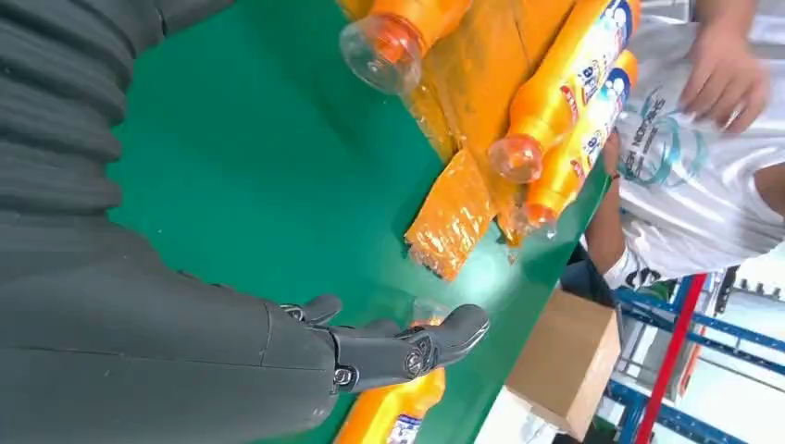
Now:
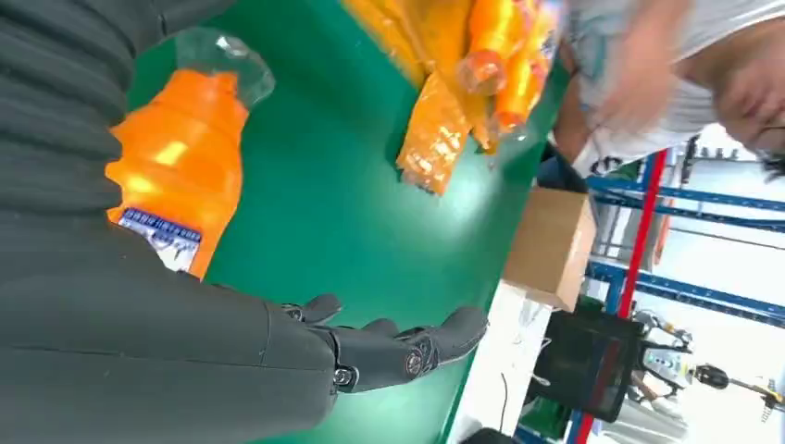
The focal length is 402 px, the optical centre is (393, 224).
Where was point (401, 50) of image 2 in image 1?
[432, 119]
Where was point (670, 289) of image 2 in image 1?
[696, 430]
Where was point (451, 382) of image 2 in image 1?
out of view
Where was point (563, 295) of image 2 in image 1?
[573, 419]
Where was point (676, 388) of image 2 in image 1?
out of view
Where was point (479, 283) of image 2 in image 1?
[478, 386]
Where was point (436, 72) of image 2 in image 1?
[466, 149]
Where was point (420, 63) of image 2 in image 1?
[451, 136]
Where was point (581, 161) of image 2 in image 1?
[615, 270]
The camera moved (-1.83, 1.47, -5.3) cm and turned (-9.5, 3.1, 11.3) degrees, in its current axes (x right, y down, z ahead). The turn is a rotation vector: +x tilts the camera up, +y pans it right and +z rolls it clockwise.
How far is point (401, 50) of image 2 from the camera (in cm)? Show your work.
Match in image 1: (432, 119)
Lens distortion: small
Without the rotation = (432, 119) rotated by (9.5, -3.1, -11.3) degrees = (383, 41)
Parallax in x = 383 - 401 = -18 px
Pixels from centre = 383 - 393 = -10 px
Depth = (focal length * move right - pixels from centre * move ahead) / parallax = (402 * (-1.83) - (-10) * (-5.3)) / (-18) = (-735.66 - 53) / (-18) = -788.66 / (-18) = 43.8 cm
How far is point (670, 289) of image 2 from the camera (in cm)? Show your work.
Match in image 1: (696, 430)
Lens distortion: small
Without the rotation = (696, 430) rotated by (9.5, -3.1, -11.3) degrees = (673, 292)
Parallax in x = 673 - 670 = 3 px, too small to triangulate
Estimated depth: about 203.0 cm
